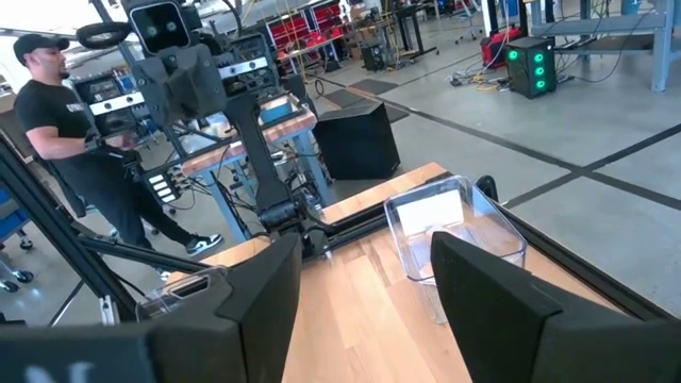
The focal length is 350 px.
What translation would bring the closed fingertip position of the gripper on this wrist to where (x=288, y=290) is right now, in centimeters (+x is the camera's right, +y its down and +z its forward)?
(-2.3, 0.7, -2.3)

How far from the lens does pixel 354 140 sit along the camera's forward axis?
2.758m

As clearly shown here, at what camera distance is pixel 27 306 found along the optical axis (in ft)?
9.455

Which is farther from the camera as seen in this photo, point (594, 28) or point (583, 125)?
point (594, 28)

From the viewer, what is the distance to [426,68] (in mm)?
5377

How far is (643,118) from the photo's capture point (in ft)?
7.727

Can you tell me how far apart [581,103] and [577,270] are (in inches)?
121.94

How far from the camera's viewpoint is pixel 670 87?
2607mm

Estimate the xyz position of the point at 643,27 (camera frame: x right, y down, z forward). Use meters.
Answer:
(2.476, -1.318, 2.749)

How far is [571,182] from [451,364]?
2004 mm

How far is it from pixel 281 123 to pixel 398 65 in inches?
177.16

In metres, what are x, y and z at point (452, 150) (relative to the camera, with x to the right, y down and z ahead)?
(0.964, -0.330, 2.881)

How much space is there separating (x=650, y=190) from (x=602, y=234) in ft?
1.442

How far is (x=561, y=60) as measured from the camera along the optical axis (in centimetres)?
361.5

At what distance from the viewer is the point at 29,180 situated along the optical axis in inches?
21.59

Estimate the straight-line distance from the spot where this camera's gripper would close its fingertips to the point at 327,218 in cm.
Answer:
72.9

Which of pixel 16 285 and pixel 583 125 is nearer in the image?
pixel 583 125

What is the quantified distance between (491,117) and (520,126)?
0.401 meters

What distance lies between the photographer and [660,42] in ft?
8.619

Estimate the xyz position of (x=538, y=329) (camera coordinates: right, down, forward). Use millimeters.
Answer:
(34, 24, 58)

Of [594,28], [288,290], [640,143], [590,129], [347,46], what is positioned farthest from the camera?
[347,46]

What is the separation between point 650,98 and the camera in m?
2.575

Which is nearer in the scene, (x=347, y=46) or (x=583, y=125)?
(x=583, y=125)

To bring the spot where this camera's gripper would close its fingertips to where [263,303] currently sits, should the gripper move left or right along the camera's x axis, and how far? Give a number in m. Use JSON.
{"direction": "left", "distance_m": 0.025}

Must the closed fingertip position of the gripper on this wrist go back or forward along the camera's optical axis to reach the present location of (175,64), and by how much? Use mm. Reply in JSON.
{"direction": "forward", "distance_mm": 219}

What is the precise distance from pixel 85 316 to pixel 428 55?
19.153 feet

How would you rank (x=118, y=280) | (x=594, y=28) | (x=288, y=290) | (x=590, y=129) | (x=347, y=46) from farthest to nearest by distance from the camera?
(x=347, y=46) > (x=594, y=28) > (x=590, y=129) > (x=118, y=280) > (x=288, y=290)
